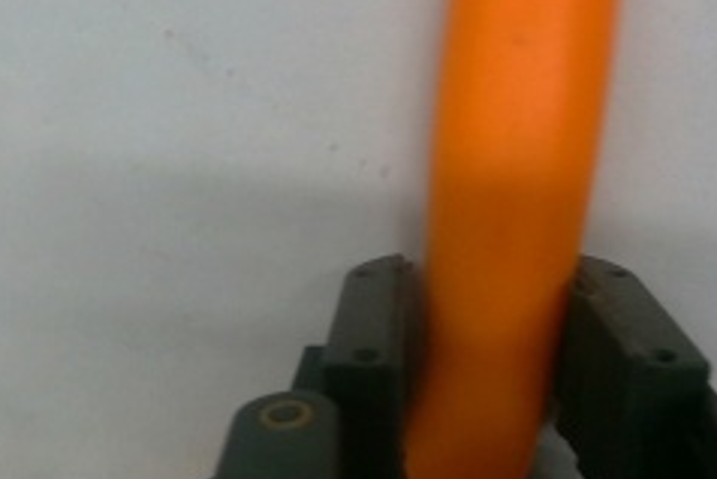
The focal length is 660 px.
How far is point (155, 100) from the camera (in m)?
0.11
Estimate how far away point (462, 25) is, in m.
0.08
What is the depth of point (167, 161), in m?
0.11
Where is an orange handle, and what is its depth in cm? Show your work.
Pixel: (531, 7)
Endpoints: (429, 251), (571, 276)
Apparent size = √((571 - 429)² + (276 - 251)²) = 144 px
True size ≈ 1.9 cm
Depth = focal length × true size / apparent size = 660 × 1.9 / 144 = 8.7 cm
